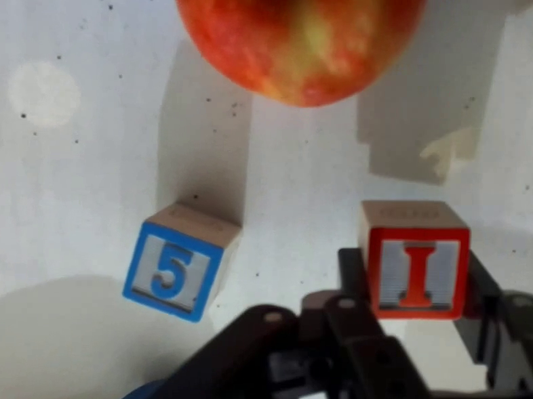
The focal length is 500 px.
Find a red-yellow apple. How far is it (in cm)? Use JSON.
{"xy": [301, 43], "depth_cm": 12.4}
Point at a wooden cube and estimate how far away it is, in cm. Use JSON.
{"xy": [413, 240], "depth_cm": 14.5}
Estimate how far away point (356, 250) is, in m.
0.165
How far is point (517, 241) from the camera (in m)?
0.190
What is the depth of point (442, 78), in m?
0.177
